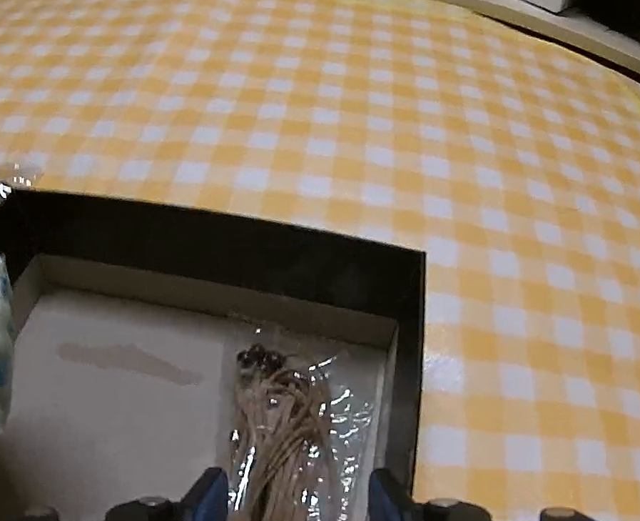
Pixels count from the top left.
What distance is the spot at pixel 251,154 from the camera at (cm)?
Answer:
34.3 cm.
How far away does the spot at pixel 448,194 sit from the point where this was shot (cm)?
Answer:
33.7 cm.
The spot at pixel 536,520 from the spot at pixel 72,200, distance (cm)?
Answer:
25.5 cm.
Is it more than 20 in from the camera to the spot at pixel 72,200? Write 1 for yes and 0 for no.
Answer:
0
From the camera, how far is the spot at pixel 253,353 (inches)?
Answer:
9.6 in.
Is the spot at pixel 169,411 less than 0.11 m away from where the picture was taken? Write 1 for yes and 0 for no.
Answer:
0
